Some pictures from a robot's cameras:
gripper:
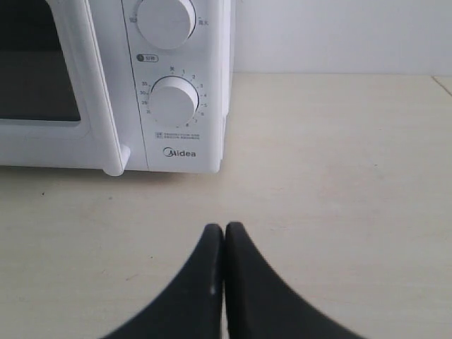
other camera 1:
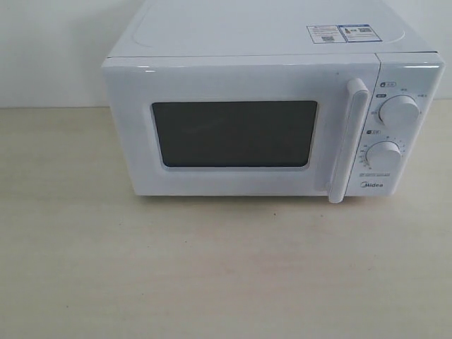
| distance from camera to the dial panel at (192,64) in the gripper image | 30 centimeters |
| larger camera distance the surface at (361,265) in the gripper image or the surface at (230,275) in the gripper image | the surface at (361,265) in the gripper image |
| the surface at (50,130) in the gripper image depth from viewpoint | 36 centimeters |
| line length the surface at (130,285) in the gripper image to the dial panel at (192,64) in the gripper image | 20 centimeters |
